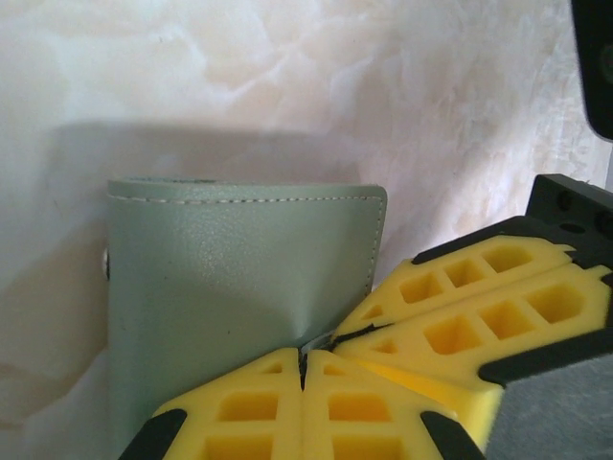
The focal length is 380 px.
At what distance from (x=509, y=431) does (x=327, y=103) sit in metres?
0.091

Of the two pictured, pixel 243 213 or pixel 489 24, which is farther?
pixel 489 24

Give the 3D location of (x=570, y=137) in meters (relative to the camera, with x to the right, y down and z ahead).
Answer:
(0.228, -0.081, 0.314)

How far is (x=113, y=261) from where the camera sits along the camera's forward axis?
0.064m

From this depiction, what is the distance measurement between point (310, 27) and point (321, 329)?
80 mm

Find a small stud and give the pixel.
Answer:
[105,258]

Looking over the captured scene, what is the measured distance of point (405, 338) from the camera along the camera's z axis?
0.287 feet

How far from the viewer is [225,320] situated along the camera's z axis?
7.5cm

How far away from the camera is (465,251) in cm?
10.6

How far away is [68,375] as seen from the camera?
74 mm

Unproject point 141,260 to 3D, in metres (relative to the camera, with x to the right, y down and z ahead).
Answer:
(-0.026, 0.004, 0.062)

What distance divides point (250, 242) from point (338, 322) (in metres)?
0.042

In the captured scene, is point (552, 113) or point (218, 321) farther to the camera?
point (552, 113)

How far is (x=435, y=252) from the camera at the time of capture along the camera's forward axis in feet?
0.365

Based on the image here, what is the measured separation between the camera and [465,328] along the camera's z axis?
0.086 m

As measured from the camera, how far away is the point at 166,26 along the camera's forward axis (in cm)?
7.4

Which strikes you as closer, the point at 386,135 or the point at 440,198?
the point at 386,135

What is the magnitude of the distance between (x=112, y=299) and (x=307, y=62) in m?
0.076
